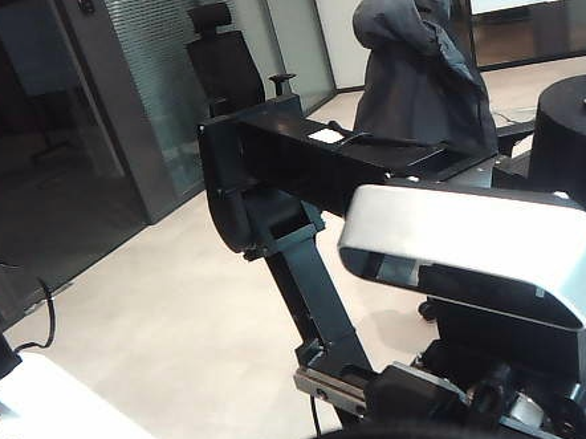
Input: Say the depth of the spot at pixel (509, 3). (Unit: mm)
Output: It's about 3769 mm away.
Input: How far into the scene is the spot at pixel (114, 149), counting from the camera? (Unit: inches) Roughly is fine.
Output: Maybe 150 in.
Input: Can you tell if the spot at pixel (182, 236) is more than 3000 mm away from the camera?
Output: Yes.
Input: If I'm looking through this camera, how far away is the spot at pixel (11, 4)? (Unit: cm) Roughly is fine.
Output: Maybe 346 cm.
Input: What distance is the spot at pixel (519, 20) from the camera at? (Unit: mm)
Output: 4415 mm or so.
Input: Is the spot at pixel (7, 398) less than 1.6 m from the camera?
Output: Yes.
